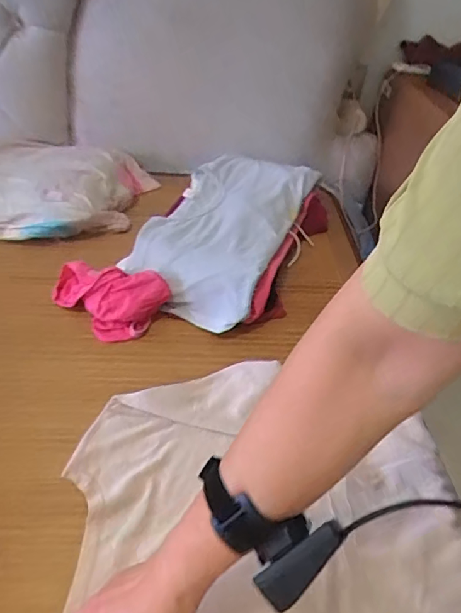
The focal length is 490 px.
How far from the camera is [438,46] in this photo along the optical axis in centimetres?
125.0

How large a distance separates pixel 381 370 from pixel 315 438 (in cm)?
6.2

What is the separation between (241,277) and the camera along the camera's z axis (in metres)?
0.76

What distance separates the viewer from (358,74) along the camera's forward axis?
1.21 metres

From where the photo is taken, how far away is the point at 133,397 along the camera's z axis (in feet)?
2.14

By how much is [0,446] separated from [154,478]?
19.7 cm

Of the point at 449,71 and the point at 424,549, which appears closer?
the point at 424,549

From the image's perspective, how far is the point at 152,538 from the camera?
52.2cm

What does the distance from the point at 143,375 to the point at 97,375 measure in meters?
0.06

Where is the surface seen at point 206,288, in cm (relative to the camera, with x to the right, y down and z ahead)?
(-3.8, -2.9, 76.8)

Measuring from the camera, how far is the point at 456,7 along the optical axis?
1.23m

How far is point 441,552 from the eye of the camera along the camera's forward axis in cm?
52.4

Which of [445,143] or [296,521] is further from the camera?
[296,521]

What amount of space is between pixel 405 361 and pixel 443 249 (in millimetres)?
76

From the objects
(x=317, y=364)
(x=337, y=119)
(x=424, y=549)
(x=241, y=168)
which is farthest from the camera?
(x=337, y=119)

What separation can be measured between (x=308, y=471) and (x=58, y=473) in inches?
14.87

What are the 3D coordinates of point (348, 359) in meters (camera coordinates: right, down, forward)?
(0.072, 0.032, 0.299)

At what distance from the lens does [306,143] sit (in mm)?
1204

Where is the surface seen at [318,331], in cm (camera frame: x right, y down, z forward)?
(5.7, 1.6, 31.6)

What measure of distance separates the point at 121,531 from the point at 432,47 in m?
1.32

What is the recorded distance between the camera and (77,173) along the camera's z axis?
942mm

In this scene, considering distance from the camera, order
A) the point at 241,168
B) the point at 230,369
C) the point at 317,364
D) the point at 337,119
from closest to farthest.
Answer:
the point at 317,364
the point at 230,369
the point at 241,168
the point at 337,119

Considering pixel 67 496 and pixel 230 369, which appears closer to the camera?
pixel 67 496
